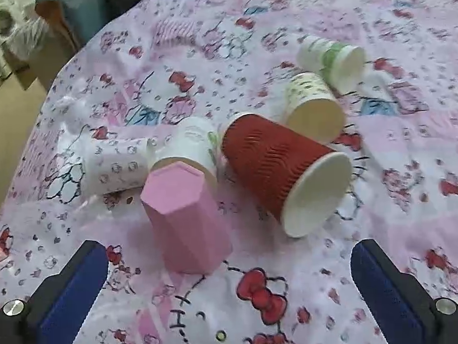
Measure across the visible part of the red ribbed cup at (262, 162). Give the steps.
Real size ~ 6.8 cm
Edge pixels: (245, 186), (288, 128)
Size in the image = sqrt((288 - 245)**2 + (186 - 128)**2) = 72 px
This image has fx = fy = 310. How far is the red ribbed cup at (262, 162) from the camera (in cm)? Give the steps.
Depth = focal length * real size / size in the image = 310 * 6.8 / 72 = 29.3 cm
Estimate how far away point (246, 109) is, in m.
0.423
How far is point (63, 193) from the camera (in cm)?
35.3
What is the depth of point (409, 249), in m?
0.246
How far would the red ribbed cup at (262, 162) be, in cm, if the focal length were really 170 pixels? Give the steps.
Depth = focal length * real size / size in the image = 170 * 6.8 / 72 = 16.1 cm
